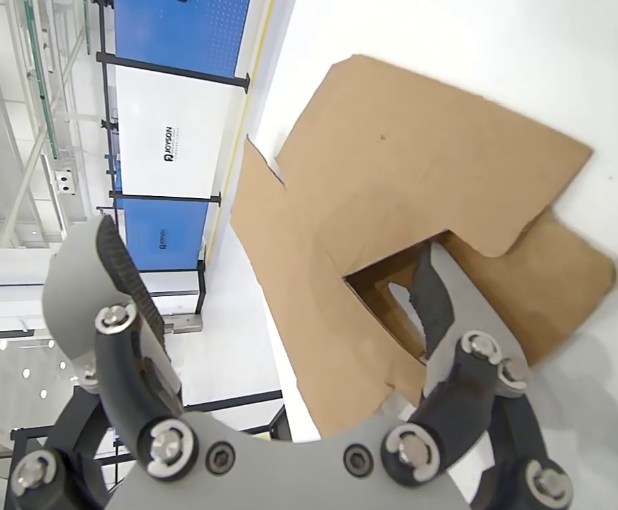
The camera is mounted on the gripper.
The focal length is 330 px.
[INFO] the flat carton near (407, 157) z-depth (metres): 0.13
[INFO] the spot at (185, 112) z-depth (metres): 2.57
[INFO] the spot at (199, 122) z-depth (metres): 2.68
